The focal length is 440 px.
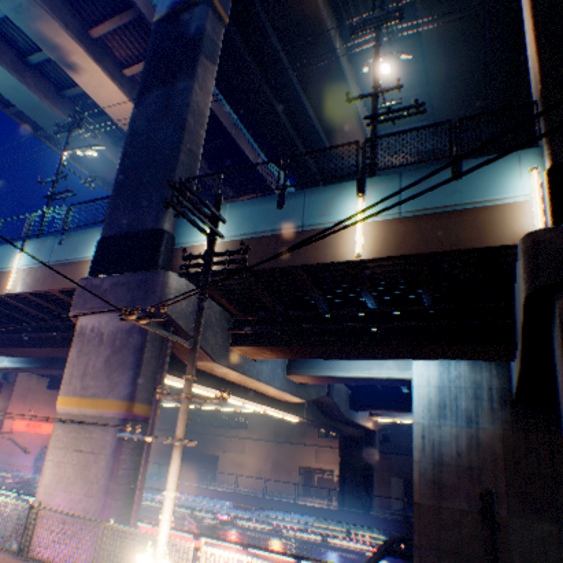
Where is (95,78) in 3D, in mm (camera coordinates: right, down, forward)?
(-10650, -11483, 24963)

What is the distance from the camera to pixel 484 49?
80.4ft

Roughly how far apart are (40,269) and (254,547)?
47.1 feet

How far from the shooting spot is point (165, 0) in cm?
2012

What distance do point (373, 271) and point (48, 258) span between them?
13323 millimetres

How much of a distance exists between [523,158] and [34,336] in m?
21.6

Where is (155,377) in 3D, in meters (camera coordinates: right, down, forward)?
(-3.99, 3.04, 13.47)

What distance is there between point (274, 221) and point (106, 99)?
18725 millimetres

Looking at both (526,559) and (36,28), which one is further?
(36,28)

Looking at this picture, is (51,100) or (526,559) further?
(51,100)

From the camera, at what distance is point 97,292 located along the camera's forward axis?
1463cm

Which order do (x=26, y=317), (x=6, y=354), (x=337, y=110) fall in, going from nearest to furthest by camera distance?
1. (x=26, y=317)
2. (x=6, y=354)
3. (x=337, y=110)

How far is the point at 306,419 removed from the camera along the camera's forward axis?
2723cm

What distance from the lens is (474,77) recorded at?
24.6 meters

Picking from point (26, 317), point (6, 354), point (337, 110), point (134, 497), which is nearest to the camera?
point (134, 497)

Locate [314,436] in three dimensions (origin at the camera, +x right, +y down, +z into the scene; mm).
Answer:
(3851, 18703, 52183)

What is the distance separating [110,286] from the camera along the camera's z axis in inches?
570

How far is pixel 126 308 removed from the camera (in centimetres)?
831

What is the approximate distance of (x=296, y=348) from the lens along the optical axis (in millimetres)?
15982

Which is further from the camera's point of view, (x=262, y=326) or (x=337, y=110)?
(x=337, y=110)

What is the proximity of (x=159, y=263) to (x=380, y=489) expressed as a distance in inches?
1684

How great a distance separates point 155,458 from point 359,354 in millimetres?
53468

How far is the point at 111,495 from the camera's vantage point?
38.3 feet
